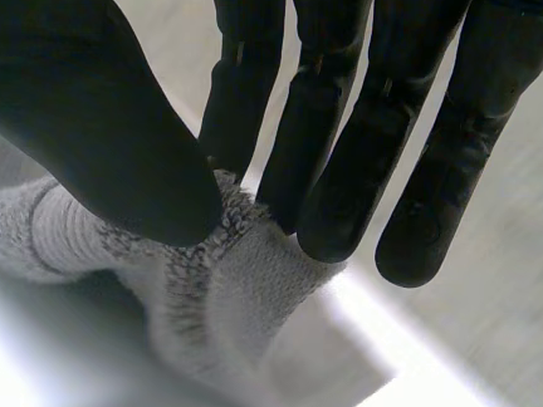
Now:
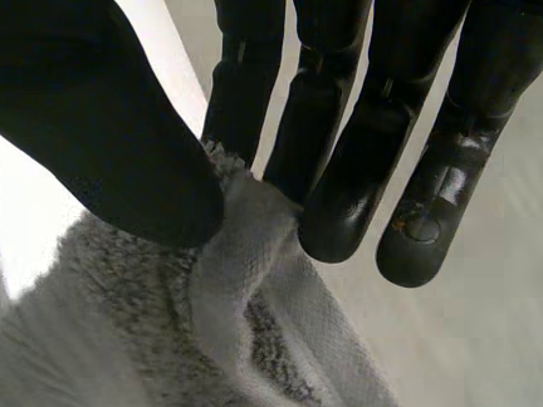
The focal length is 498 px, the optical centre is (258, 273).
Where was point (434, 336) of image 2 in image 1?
[494, 226]
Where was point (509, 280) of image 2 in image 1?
out of view
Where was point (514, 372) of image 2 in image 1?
out of view
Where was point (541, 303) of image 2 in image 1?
out of view
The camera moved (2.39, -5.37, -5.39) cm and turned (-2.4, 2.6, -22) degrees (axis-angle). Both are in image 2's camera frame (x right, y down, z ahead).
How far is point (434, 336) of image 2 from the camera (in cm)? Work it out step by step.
Same point in image 1: (494, 226)
Lens distortion: small
Without the rotation = (494, 226) rotated by (2.4, -2.6, 22) degrees = (472, 293)
Parallax in y = 293 - 336 = -43 px
Pixels from centre = 293 - 273 = 20 px
Depth = (focal length * move down - pixels from centre * move ahead) / parallax = (498 * (-5.37) - 20 * (-5.39)) / (-43) = (-2674.26 - (-107.8)) / (-43) = -2566.46 / (-43) = 59.7 cm
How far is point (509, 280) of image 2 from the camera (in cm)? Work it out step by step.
Same point in image 1: out of view, so can't triangulate
Depth ~ 55.8 cm
